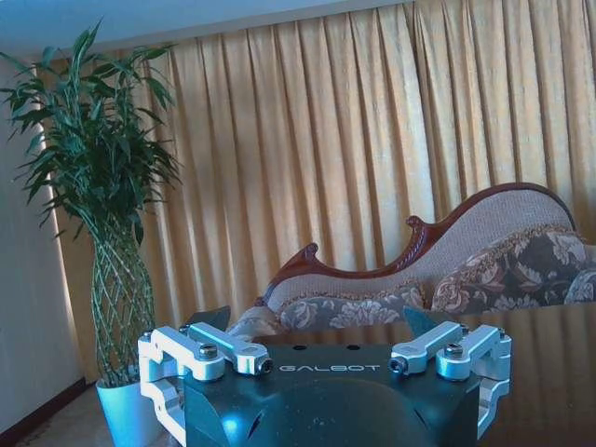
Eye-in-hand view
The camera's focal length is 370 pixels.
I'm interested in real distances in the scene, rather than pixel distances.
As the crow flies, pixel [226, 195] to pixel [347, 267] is 97 cm.
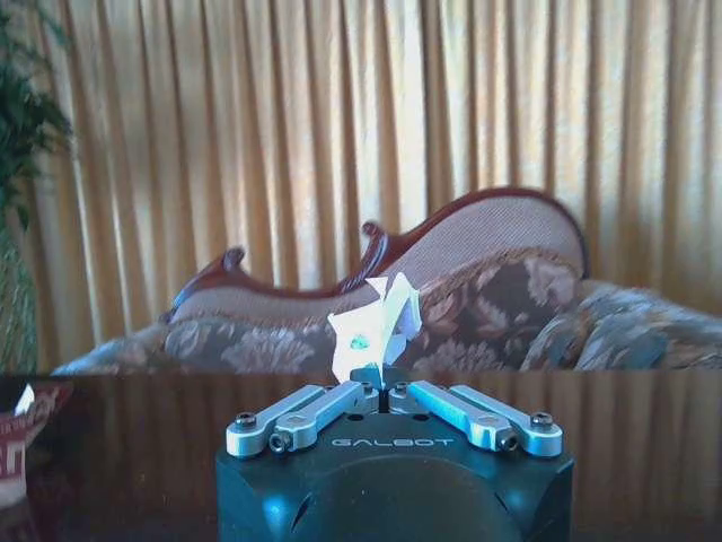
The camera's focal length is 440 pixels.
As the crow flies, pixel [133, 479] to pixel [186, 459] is 4 cm.
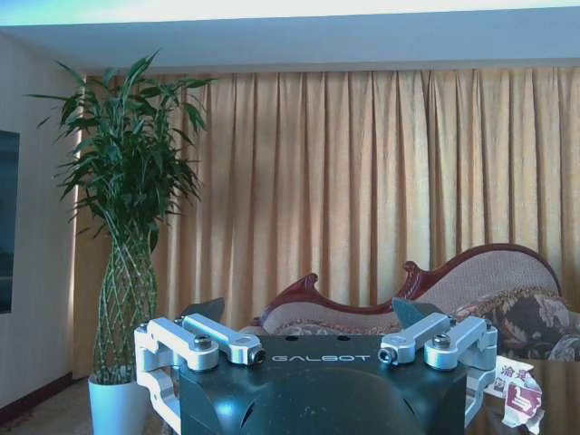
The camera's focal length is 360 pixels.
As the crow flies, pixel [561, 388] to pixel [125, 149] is 197 cm.
